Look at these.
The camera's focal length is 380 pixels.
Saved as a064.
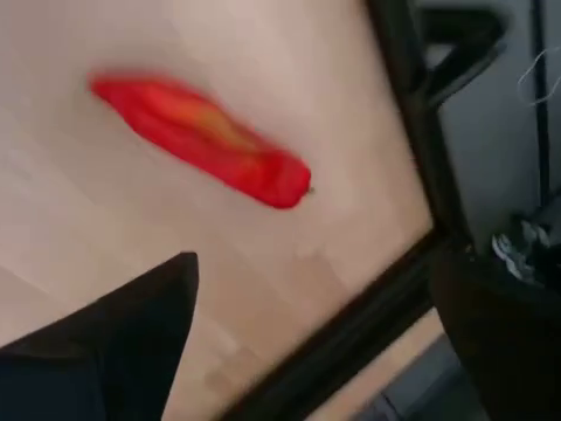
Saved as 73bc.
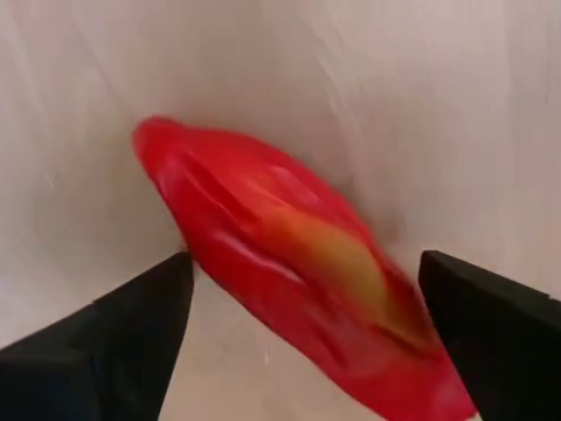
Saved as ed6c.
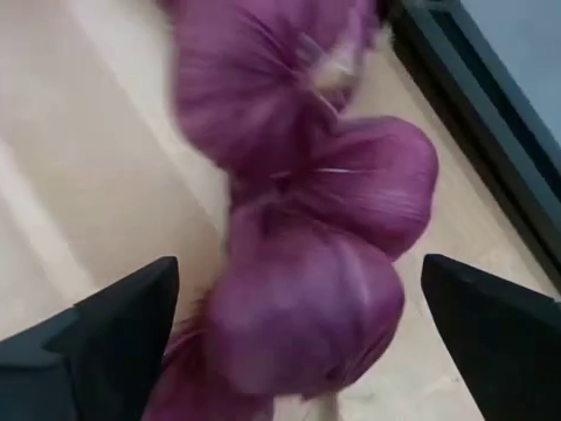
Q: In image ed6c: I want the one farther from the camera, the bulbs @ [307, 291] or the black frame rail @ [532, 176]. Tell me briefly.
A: Probably the black frame rail.
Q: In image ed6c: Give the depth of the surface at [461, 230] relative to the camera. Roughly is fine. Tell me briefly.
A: 15 centimetres or so.
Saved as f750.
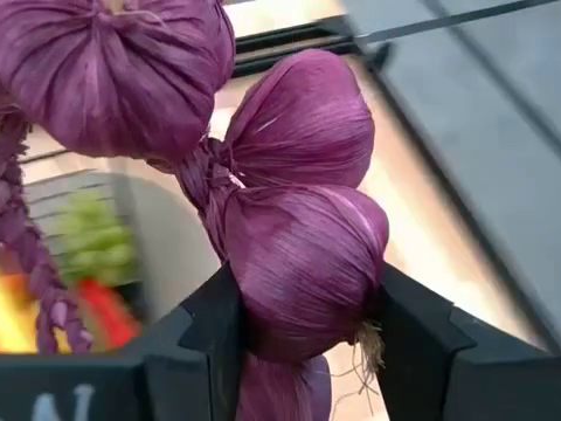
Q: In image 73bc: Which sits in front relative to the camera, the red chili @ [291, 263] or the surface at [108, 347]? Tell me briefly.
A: I'd say the surface at [108, 347].
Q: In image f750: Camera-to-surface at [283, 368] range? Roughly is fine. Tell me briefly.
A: The camera is 9 centimetres from the surface at [283, 368].
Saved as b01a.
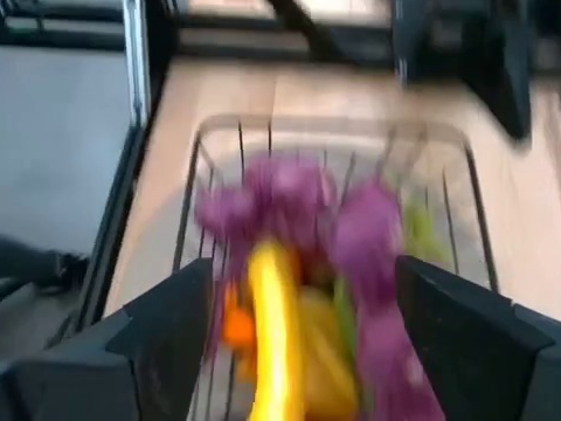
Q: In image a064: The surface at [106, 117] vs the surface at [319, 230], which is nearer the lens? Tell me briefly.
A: Pretty sure it's the surface at [106, 117].
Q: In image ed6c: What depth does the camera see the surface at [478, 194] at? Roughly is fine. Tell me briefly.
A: It's 16 centimetres away.
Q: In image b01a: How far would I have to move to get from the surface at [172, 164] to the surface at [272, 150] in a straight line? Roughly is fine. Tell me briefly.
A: Roughly 12 centimetres in a straight line.
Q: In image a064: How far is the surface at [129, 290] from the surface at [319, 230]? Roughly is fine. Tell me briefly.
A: Close to 22 centimetres.
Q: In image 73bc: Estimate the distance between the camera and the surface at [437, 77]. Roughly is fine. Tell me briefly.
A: Looks like 9 centimetres.
